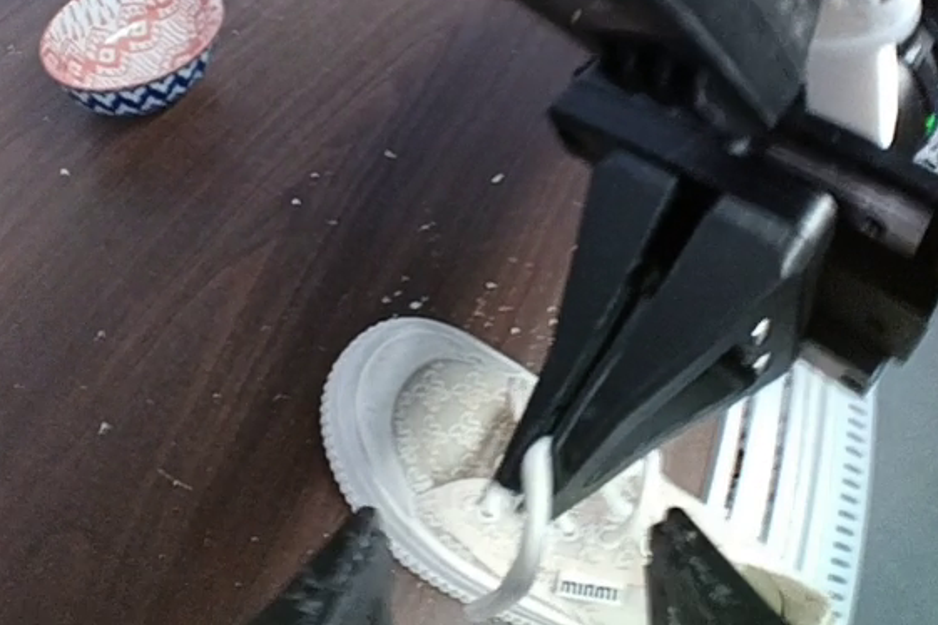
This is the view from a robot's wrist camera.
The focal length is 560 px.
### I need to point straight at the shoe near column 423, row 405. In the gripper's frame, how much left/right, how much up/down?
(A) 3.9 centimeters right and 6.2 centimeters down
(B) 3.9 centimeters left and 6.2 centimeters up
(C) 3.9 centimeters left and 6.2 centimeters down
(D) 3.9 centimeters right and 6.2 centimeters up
C

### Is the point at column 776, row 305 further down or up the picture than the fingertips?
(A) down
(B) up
B

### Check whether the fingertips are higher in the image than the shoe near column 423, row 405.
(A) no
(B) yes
A

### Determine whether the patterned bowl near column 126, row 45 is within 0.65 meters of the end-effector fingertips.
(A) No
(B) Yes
B

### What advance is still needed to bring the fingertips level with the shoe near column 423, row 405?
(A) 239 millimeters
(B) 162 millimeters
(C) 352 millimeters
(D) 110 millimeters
D

